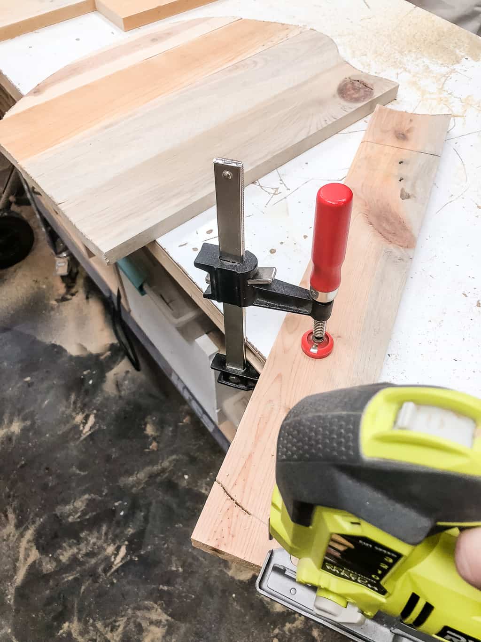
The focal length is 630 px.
the red clamp handle near x=329, y=235 measured width:
27 millimetres
object width the clamp steel bar near x=231, y=248:
20 millimetres
max-extent winner the clamp steel bar near x=231, y=248 vs the red clamp handle near x=329, y=235:
the clamp steel bar
width across the wood plank near x=349, y=324:
103 millimetres
